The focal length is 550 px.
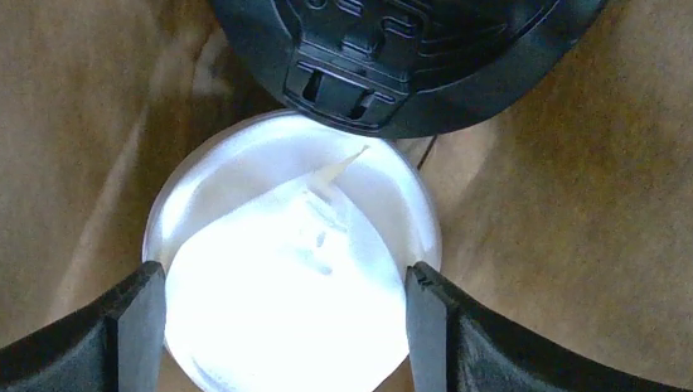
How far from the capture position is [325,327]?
14.8 cm

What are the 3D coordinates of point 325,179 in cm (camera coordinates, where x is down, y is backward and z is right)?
(-0.4, -13.7, -0.6)

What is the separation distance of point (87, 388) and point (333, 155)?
3.11 inches

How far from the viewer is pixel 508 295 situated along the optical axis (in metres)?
0.172

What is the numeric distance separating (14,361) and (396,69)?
89 mm

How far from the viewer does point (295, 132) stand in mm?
134

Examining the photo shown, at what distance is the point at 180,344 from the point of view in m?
0.145

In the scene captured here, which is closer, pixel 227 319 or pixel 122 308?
pixel 122 308

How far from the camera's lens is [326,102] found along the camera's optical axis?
12.5cm

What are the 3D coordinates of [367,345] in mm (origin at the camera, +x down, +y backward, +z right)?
(41, -151, 5)

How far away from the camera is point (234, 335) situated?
0.146m

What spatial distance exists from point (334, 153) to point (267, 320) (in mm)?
49

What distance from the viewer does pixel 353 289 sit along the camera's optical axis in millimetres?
146

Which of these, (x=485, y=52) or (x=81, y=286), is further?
(x=81, y=286)

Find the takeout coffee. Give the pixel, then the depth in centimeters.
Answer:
[291, 275], 14.3 centimeters

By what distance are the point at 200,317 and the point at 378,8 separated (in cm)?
8.9

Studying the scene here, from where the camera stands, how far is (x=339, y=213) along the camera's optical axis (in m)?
0.140

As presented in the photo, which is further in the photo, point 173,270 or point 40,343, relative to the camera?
point 173,270
